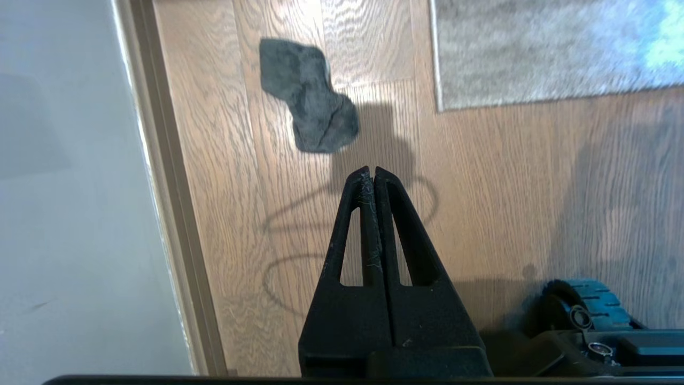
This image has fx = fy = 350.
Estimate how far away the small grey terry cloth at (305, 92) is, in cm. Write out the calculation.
True size ≈ 17.5 cm
Endpoints: (274, 39), (339, 148)
Apparent size = √((339 − 274)² + (148 − 39)²) = 127 px
Depth = focal length × true size ÷ apparent size = 350 × 17.5 ÷ 127 = 48.2 cm
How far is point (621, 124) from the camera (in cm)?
52.6
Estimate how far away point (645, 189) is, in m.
0.55
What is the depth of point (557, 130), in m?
0.53
